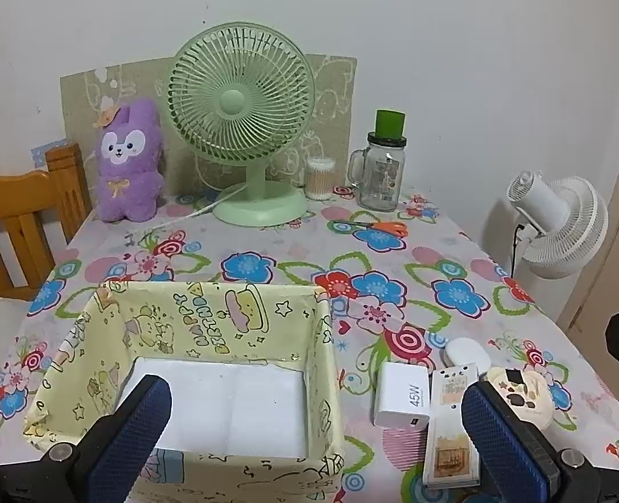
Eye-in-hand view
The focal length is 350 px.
<question>Depth reading at the spot at pixel <227, 134>? A rough figure will do.</question>
<answer>46 centimetres</answer>
<question>If I'm looking through this camera, how far away is the spot at pixel <113, 338>? A rough figure will do.</question>
<answer>26 centimetres</answer>
<question>Would you say the spot at pixel <394, 124> lies more than 30 centimetres from where the camera is? Answer yes or no.</question>
<answer>Yes</answer>
<question>Along the viewing direction, how far away is the spot at pixel <523, 441>? A rough figure will do.</question>
<answer>7 centimetres</answer>
